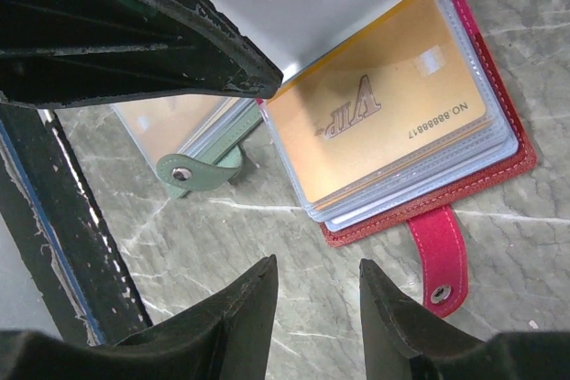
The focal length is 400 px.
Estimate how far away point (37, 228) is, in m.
0.325
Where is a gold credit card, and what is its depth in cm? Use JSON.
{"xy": [382, 100], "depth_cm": 16.1}
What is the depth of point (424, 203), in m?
0.177
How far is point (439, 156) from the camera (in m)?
0.158
